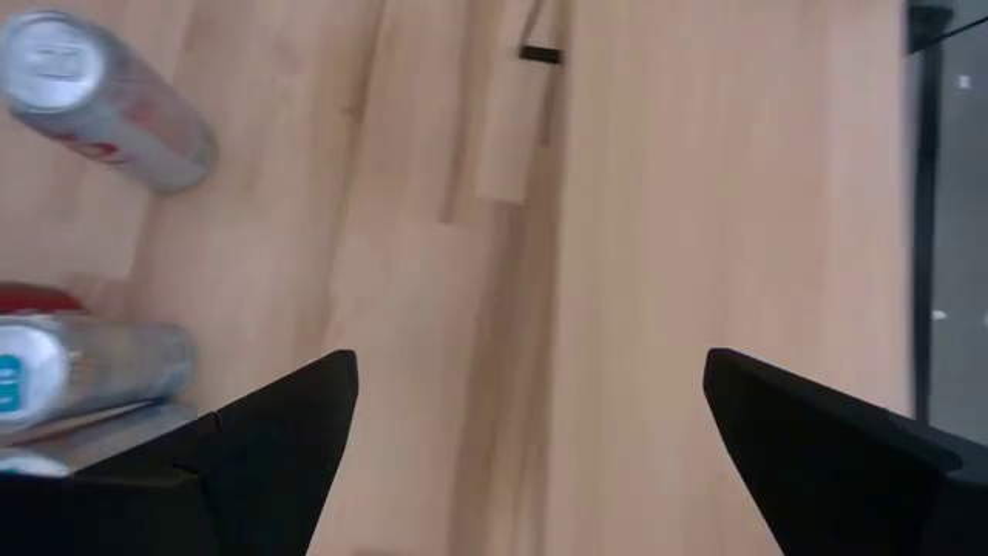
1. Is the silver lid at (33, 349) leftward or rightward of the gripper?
Left.
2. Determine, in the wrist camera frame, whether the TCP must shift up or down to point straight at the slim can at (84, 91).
Up.
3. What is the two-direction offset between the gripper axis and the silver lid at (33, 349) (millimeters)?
214 mm left; 50 mm down.
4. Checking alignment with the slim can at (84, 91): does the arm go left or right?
Left.
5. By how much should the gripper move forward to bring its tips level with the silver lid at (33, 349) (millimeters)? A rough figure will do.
100 mm.
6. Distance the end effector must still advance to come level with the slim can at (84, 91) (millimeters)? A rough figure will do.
166 mm.
